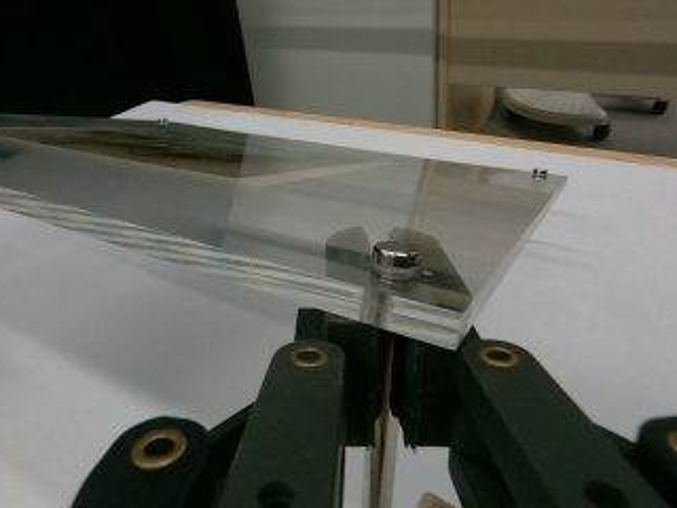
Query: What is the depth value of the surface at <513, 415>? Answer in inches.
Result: 2.3
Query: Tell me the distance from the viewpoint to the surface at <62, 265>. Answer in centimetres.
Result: 32.6
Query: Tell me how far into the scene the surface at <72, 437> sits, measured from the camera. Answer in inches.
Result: 8.3
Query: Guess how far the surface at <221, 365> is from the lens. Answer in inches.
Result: 9.3
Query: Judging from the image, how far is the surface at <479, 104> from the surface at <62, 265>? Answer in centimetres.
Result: 166.3
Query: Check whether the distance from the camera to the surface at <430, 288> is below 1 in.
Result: No.
